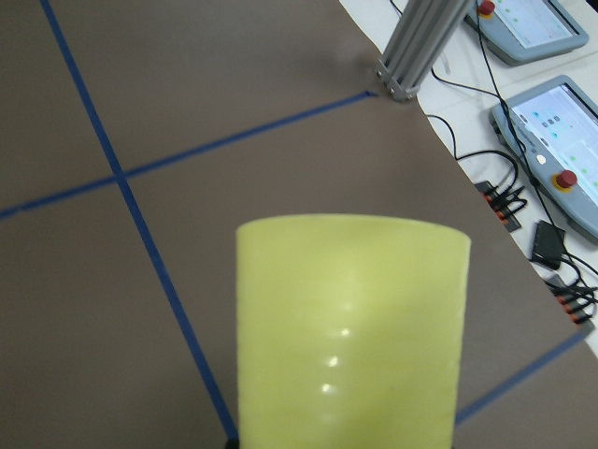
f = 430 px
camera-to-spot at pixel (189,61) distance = 56.5 cm
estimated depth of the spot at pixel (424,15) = 49.9 cm
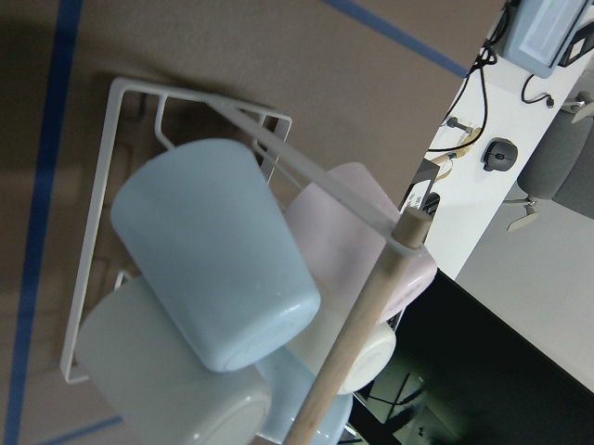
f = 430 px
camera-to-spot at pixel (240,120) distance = 25.8 cm
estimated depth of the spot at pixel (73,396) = 35.6 cm
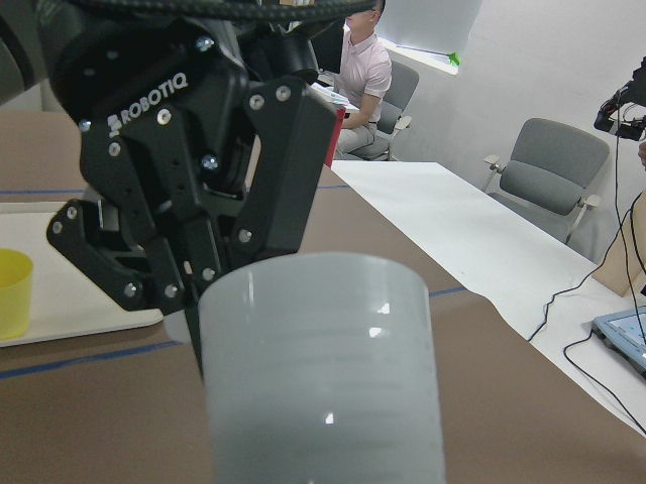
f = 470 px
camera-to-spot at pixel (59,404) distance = 46.3 cm
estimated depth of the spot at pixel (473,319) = 76.0 cm
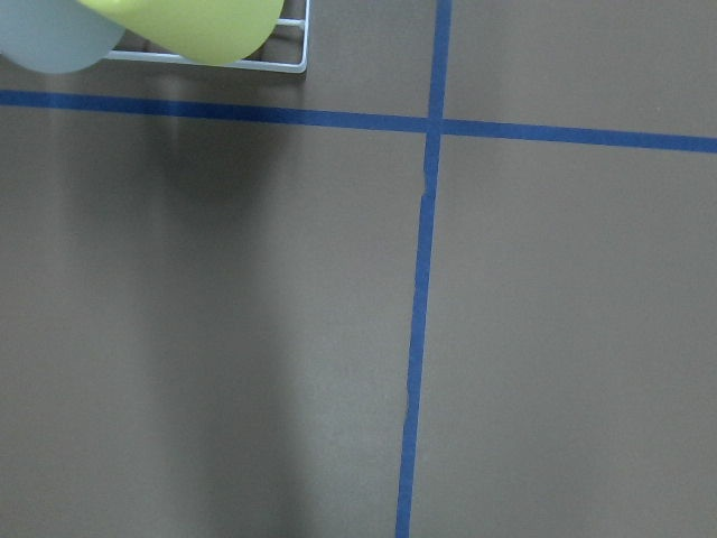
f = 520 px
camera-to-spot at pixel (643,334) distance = 36.6 cm
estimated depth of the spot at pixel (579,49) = 34.1 cm
